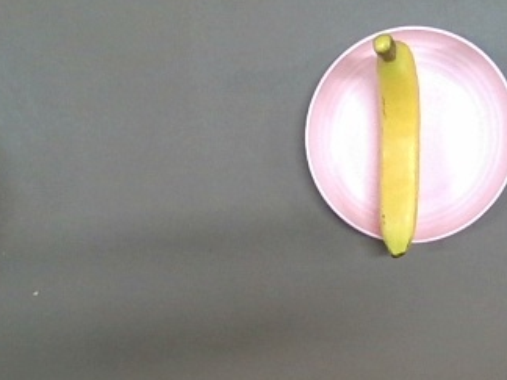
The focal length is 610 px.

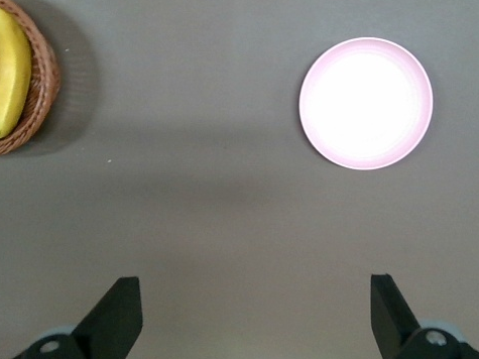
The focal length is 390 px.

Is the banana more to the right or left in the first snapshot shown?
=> right
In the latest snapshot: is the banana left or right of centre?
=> left
